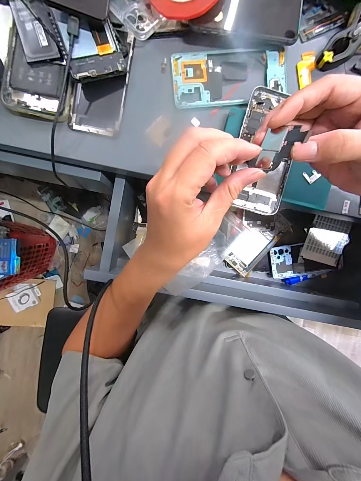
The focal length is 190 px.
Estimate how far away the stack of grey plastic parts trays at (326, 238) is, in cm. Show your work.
Edges: (333, 218), (320, 263)
Real size ≈ 10.5 cm
Apparent size = √((333 - 320)² + (263 - 218)²) = 47 px
Depth = focal length × real size / apparent size = 190 × 10.5 / 47 = 42.4 cm
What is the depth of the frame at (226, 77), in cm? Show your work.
Edges: (172, 82), (285, 74)
Real size ≈ 16.2 cm
Apparent size = √((285 - 172)² + (82 - 74)²) = 113 px
Depth = focal length × real size / apparent size = 190 × 16.2 / 113 = 27.2 cm
